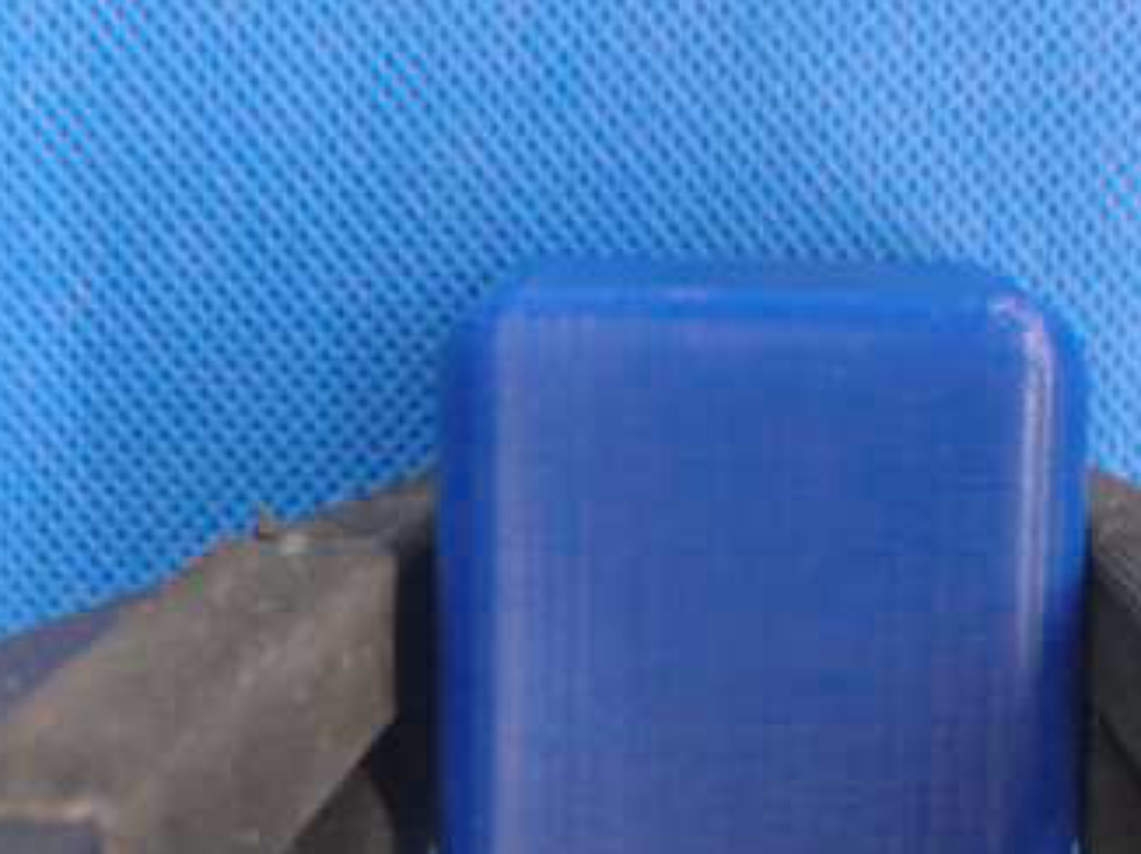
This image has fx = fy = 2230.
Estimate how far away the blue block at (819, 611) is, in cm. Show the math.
Real span ≈ 3.7 cm
Endpoints: (440, 606), (1081, 615)
Span in the image = sqrt((1081 - 440)^2 + (615 - 606)^2) = 641 px
Distance from the camera = focal length * real span / span in the image = 2230 * 3.7 / 641 = 12.9 cm
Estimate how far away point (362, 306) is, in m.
0.168
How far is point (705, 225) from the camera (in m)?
0.168
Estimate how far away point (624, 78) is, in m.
0.166
